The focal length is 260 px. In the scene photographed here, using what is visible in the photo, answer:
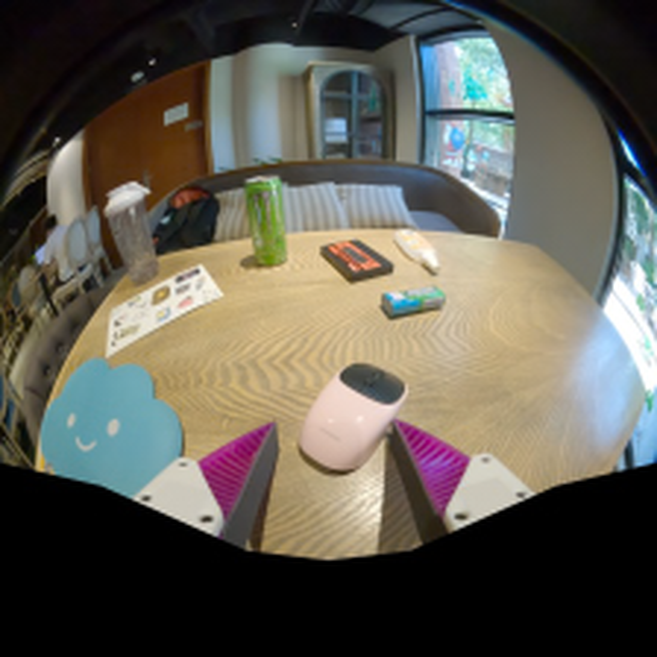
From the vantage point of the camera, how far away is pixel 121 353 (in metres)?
0.27

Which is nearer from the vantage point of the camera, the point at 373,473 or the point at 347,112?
the point at 373,473

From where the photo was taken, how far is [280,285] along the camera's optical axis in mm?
375

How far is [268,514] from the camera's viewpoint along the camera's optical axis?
0.15 metres

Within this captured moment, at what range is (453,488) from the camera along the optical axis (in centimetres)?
7.6

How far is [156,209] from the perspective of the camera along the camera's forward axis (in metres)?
1.07

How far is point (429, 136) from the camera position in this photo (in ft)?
5.38

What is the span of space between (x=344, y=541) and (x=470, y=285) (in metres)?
0.39

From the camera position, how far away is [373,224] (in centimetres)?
108.1

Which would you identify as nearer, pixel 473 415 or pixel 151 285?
pixel 473 415

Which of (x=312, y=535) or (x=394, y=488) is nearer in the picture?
(x=312, y=535)

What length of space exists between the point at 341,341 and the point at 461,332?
0.15 meters

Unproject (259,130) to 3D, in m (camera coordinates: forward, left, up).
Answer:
(1.969, 0.713, 2.028)

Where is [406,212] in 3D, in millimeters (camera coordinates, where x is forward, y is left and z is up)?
(1107, -371, 553)

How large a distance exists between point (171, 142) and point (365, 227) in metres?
2.64

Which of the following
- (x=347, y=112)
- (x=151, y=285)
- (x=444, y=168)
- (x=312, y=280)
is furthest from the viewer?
(x=347, y=112)

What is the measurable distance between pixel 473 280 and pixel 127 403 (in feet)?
1.74

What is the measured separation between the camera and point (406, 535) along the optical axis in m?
0.13

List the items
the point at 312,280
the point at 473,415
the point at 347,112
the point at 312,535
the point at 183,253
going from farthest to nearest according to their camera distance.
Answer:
the point at 347,112, the point at 183,253, the point at 312,280, the point at 473,415, the point at 312,535

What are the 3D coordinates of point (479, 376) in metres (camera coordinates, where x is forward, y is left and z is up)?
(0.235, -0.159, -0.052)

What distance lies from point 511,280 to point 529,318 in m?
0.12

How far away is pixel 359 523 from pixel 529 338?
1.026 feet

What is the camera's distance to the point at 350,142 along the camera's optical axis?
6.560ft
